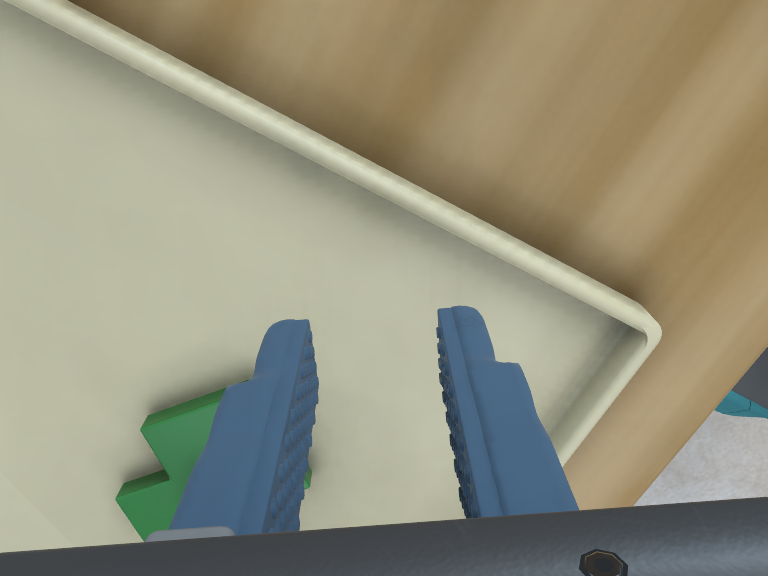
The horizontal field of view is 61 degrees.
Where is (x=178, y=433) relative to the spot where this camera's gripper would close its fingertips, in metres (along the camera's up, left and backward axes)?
(-0.033, 0.066, -0.054)

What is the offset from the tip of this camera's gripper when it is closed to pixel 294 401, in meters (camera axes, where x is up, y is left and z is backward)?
(-0.007, 0.016, 0.034)

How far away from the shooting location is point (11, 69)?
181 millimetres

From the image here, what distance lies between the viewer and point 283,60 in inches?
7.29

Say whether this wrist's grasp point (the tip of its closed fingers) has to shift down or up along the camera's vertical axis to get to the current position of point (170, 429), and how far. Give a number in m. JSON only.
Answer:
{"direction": "down", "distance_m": 0.032}

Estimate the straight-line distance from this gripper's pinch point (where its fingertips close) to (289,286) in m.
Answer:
0.054

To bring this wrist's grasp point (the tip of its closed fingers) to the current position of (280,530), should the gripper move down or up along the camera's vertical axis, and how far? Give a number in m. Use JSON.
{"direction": "down", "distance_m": 0.023}

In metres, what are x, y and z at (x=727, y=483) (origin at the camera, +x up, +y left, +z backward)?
(-0.363, -0.638, -1.216)

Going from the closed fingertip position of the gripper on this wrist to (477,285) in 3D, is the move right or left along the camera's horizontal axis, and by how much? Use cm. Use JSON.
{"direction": "right", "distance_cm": 3.2}

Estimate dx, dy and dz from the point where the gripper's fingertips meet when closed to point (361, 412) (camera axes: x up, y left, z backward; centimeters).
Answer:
(-2.8, 0.6, -6.2)

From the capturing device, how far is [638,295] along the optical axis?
8.45 inches

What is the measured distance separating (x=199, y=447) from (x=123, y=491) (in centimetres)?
3.6

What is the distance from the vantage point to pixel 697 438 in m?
1.177

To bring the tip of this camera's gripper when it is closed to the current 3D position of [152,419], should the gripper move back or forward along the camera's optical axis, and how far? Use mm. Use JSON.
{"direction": "forward", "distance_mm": 56}

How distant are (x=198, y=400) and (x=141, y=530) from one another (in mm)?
56

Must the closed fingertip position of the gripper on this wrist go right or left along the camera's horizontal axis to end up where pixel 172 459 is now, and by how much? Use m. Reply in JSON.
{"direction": "left", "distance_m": 0.069}

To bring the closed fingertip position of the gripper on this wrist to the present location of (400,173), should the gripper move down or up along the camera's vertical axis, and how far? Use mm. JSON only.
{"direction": "up", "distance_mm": 50}

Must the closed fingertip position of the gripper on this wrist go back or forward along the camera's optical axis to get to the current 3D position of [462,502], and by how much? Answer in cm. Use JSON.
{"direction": "back", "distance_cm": 4.7}

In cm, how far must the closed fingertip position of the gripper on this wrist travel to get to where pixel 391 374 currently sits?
5.9
